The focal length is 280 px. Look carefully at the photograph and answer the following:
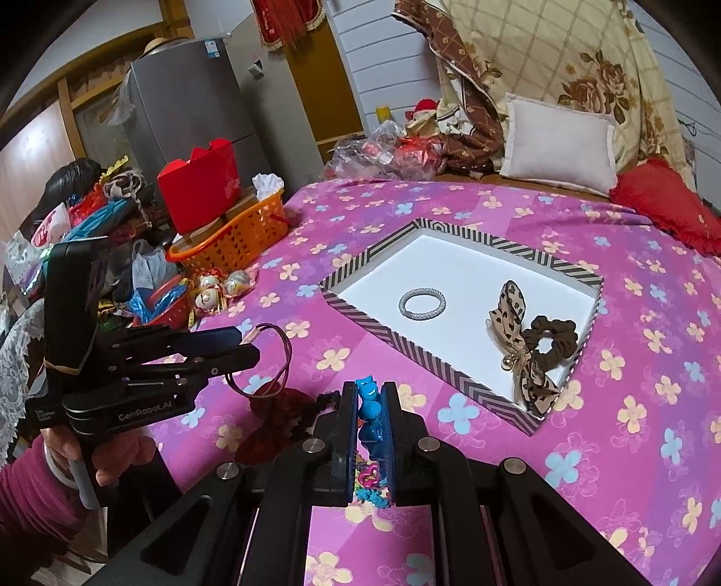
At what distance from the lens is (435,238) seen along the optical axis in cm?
46.2

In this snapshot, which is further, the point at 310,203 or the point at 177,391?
the point at 310,203

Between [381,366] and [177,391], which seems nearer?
[177,391]

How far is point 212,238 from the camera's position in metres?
0.488

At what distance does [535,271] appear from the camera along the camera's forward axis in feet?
1.107

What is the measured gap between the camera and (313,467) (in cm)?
7.1

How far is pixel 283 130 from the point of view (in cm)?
136.1

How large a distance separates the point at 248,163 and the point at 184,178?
955mm

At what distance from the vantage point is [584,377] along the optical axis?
216 mm

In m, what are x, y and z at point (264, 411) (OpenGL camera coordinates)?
(-0.112, -0.103, -0.290)

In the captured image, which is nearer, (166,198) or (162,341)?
(162,341)

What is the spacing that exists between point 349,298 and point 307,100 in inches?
54.63

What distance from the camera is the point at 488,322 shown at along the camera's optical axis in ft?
0.996

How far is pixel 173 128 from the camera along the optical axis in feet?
2.729

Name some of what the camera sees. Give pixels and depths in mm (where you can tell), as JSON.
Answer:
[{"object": "grey bracelet", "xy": [422, 303]}, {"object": "orange basket", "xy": [244, 235], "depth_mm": 577}, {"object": "leopard-print bow scrunchie", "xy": [527, 343], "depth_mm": 249}, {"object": "striped tray", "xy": [361, 316], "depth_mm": 329}, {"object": "blue bead bracelet", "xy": [372, 406]}]

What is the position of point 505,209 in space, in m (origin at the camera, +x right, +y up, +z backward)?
(0.293, 0.228, -0.488)

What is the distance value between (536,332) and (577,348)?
0.051 meters

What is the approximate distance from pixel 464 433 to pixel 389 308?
19.5 centimetres
